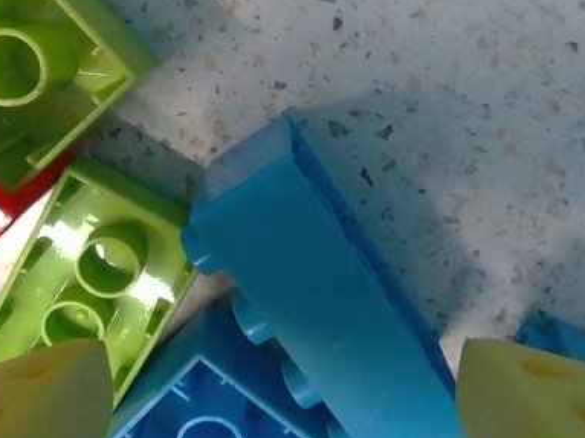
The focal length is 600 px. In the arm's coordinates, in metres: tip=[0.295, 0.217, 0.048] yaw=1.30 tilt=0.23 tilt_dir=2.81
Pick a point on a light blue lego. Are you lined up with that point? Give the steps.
Light blue lego: pixel (326, 309)
Going straight down, the gripper lands at: (282, 345)
Error right in the picture ≈ 0.008 m
Error up in the picture ≈ 0.006 m
Picture right, in the arm's axes = (cos(yaw), sin(yaw)) = (cos(1.30), sin(1.30)) = (0.267, 0.964)
Picture up, in the arm's axes = (-sin(yaw), cos(yaw)) = (-0.964, 0.267)
Move = error right * picture right + error up * picture up = 0.008 * (0.267, 0.964) + 0.006 * (-0.964, 0.267) = (-0.004, 0.009) m
Goal = tip + move = (0.295, 0.217) + (-0.004, 0.009) = (0.291, 0.226) m
Distance to move = sqrt((-0.004)^2 + 0.009^2) = 0.010 m
Lined up (within 0.02 m)? 0.010 < 0.02, so yes
